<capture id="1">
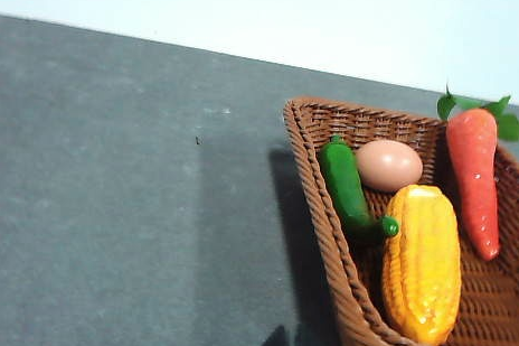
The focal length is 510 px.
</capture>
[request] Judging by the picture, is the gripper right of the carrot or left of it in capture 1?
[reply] left
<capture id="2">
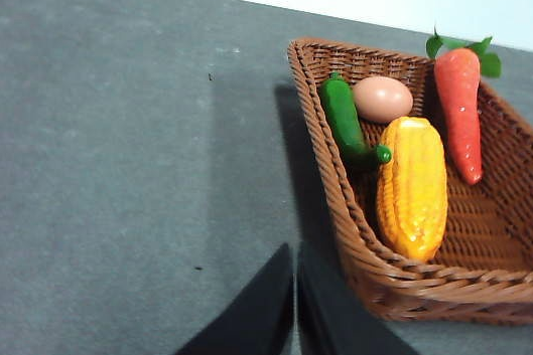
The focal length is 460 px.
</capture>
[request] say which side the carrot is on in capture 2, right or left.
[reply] right
